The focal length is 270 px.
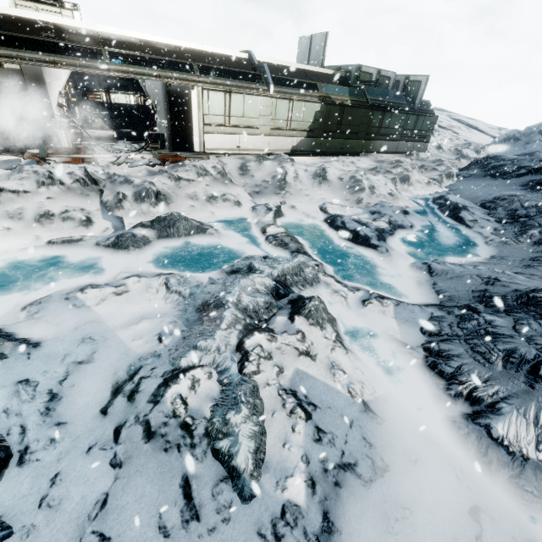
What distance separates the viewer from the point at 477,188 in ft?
52.4

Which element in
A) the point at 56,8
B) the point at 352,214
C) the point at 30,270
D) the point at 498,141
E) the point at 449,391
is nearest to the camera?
the point at 449,391

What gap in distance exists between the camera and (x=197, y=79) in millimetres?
12289

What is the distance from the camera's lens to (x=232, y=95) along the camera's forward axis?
505 inches

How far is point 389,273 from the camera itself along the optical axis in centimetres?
759

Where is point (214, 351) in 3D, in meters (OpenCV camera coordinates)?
(-0.87, 1.25, 4.17)

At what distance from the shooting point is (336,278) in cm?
686

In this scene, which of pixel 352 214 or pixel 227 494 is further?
pixel 352 214

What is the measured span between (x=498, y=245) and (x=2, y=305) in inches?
552

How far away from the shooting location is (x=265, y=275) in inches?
235

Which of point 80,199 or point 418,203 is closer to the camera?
point 80,199

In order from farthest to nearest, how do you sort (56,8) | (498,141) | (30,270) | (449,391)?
1. (498,141)
2. (56,8)
3. (30,270)
4. (449,391)

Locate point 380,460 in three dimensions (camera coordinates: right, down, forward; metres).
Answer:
(1.38, 2.37, 3.40)

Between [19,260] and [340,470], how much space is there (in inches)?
319

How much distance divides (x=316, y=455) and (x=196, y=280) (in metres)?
4.19

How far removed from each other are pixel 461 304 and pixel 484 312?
556 millimetres

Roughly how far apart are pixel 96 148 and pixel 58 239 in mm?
6543

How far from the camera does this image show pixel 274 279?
238 inches

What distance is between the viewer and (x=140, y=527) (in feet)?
8.56

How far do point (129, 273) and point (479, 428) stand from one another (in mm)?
6969

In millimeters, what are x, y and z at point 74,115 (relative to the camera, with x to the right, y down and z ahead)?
(-11315, -8969, 15641)

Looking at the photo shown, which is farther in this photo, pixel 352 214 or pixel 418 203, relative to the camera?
pixel 418 203

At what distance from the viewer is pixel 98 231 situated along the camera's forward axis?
24.9 ft
